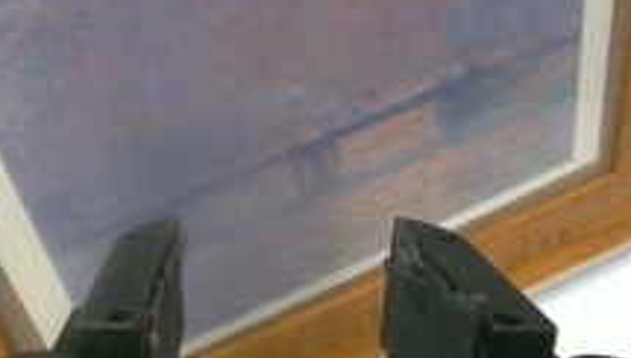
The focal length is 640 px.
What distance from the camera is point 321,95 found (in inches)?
6.15

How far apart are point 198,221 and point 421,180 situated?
6.7 centimetres

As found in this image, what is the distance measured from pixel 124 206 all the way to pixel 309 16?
5.6cm

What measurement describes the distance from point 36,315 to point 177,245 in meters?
0.062

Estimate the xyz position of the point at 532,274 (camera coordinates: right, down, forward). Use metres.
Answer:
(0.071, 0.032, 0.221)

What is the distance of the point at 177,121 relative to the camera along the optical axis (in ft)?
0.431

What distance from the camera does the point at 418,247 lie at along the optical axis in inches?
3.86

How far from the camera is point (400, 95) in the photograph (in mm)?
172

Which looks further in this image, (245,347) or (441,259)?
(245,347)

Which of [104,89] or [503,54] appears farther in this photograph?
[503,54]

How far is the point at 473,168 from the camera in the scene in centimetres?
19.5

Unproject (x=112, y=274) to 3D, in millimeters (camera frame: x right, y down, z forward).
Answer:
(-27, 13, 82)

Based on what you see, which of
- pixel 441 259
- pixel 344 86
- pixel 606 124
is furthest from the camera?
pixel 606 124

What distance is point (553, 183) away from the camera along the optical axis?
214mm

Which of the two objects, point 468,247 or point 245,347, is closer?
point 468,247

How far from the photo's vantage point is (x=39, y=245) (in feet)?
0.419

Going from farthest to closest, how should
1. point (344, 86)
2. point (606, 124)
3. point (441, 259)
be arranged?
1. point (606, 124)
2. point (344, 86)
3. point (441, 259)

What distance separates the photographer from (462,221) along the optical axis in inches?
7.96

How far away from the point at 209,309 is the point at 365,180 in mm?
55

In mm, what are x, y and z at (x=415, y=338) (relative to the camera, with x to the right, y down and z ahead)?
(14, 23, 94)

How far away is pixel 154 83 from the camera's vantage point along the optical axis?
4.78 inches

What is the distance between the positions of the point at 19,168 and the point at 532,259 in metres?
0.169

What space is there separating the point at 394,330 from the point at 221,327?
0.080m
